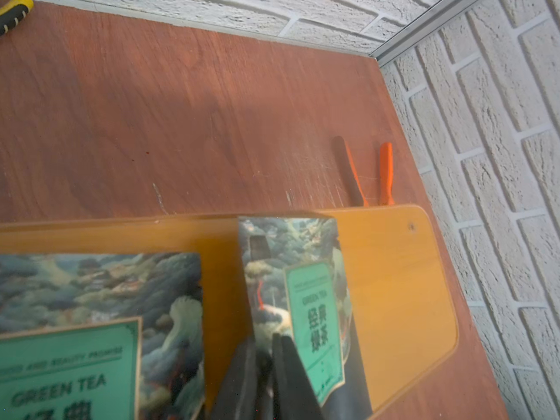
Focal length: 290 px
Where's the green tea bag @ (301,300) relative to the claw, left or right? right
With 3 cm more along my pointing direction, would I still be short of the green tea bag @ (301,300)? no
